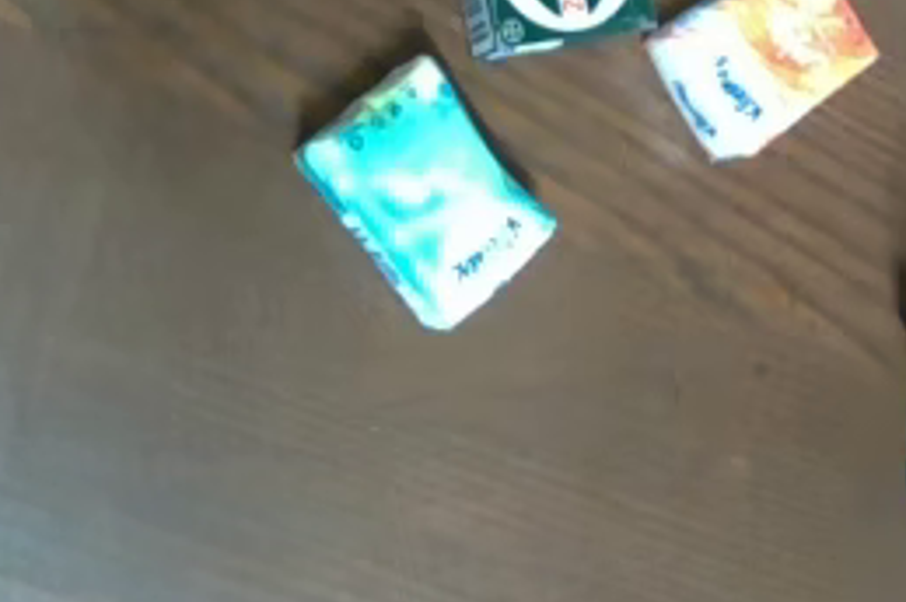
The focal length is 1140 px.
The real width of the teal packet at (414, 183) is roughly 5.0 cm.
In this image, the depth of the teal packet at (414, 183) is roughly 36.0 cm.
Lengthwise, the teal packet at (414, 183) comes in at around 7.6 cm.
